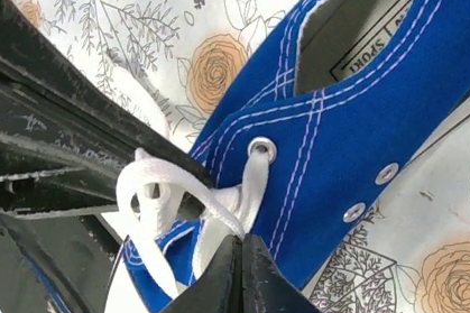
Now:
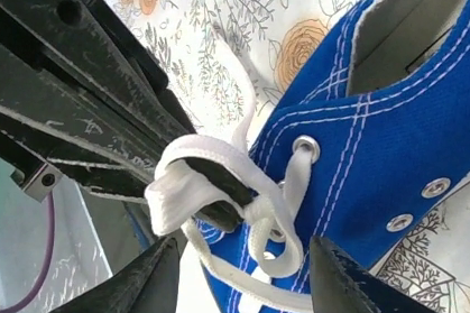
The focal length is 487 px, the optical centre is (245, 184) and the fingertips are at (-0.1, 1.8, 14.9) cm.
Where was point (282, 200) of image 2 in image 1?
[241, 204]
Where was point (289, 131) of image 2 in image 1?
[243, 135]
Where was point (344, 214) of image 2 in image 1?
[304, 210]
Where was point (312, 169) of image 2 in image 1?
[270, 170]
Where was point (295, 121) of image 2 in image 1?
[249, 124]
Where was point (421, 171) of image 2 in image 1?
[377, 157]
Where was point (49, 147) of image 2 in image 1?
out of view
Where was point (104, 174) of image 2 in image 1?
[32, 192]
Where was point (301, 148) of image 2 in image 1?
[257, 150]
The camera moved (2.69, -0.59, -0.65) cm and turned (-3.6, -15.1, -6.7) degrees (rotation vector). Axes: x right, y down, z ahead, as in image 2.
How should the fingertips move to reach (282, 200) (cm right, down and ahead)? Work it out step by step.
Same point in image 1: (241, 204)
Lens distortion: small
Without the rotation = (241, 204) rotated by (3.6, 15.1, 6.7) degrees = (371, 181)
Disparity in x = 371 - 282 = 89 px
Pixels from centre = 371 - 245 = 126 px
Depth = (focal length · move right - pixels from centre · move ahead) / disparity = (487 · 2.69 - 126 · (-0.65)) / 89 = (1310.03 - (-81.9)) / 89 = 1391.93 / 89 = 15.6 cm
Right of the camera = (x - centre x) · depth / focal length = (282 - 245) · 15.6 / 487 = 1.2 cm
Down from the camera = (y - centre y) · depth / focal length = (200 - 184) · 15.6 / 487 = 0.5 cm
Offset = (right, down, depth) - fingertips = (1.2, 0.5, 15.6) - (-0.1, 1.8, 14.9) = (1.3, -1.3, 0.7) cm
Between the fingers? maybe
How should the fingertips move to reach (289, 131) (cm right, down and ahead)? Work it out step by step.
Same point in image 1: (243, 135)
Lens distortion: small
Without the rotation = (243, 135) rotated by (3.6, 15.1, 6.7) degrees = (383, 109)
Disparity in x = 383 - 289 = 94 px
Pixels from centre = 383 - 245 = 138 px
Depth = (focal length · move right - pixels from centre · move ahead) / disparity = (487 · 2.69 - 138 · (-0.65)) / 94 = (1310.03 - (-89.7)) / 94 = 1399.73 / 94 = 14.9 cm
Right of the camera = (x - centre x) · depth / focal length = (289 - 245) · 14.9 / 487 = 1.3 cm
Down from the camera = (y - centre y) · depth / focal length = (131 - 184) · 14.9 / 487 = -1.6 cm
Offset = (right, down, depth) - fingertips = (1.3, -1.6, 14.9) - (-0.1, 1.8, 14.9) = (1.4, -3.4, 0.0) cm
Between the fingers? no
